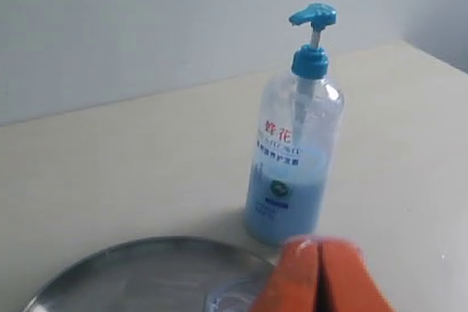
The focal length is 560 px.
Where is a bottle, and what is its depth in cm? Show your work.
Position in the image: (295, 149)
Edge pixels: (260, 116), (335, 133)
Apparent span = √((335 − 260)² + (133 − 116)²) = 77 px
Real span ≈ 7.6 cm
Depth = focal length × real span / apparent span = 560 × 7.6 / 77 = 55.3 cm
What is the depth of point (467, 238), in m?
0.67
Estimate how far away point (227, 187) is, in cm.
68.2
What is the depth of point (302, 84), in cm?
53.3
